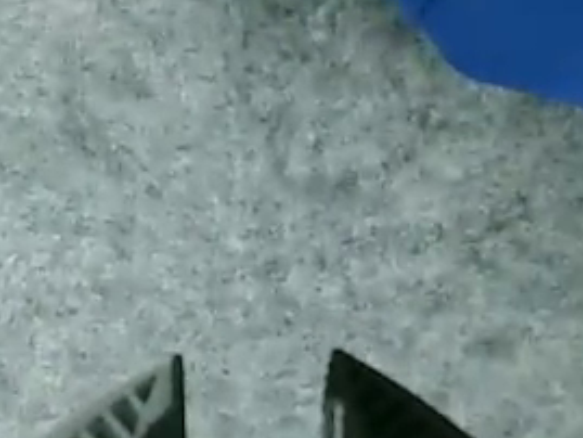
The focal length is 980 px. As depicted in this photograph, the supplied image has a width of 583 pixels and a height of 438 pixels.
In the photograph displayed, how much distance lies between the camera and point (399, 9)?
0.547 feet

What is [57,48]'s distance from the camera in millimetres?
165

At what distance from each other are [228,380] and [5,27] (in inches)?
3.16

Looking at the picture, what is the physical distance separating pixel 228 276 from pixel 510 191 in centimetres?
5.5

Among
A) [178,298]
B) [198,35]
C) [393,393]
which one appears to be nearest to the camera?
[393,393]

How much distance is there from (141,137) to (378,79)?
43 millimetres

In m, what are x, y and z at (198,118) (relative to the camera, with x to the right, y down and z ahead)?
(-0.016, -0.018, 0.172)

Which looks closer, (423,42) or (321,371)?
(423,42)

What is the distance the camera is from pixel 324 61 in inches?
6.67

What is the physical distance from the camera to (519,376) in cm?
19.9

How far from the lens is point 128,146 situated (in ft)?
0.569

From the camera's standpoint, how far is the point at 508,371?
0.199 meters

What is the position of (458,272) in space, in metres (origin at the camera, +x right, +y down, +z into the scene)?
(0.032, 0.010, 0.189)

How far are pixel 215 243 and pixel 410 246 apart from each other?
37 millimetres

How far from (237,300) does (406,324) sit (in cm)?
3.4

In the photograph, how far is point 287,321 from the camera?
0.191m

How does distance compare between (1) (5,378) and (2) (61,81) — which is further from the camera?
(1) (5,378)

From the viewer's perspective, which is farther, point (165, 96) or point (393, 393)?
point (165, 96)

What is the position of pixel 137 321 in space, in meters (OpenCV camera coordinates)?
(-0.030, 0.020, 0.189)

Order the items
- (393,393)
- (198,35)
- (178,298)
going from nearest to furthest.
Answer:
(393,393)
(198,35)
(178,298)

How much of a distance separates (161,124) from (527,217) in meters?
0.071

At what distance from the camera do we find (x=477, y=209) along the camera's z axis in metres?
0.184

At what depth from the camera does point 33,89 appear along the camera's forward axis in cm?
16.8
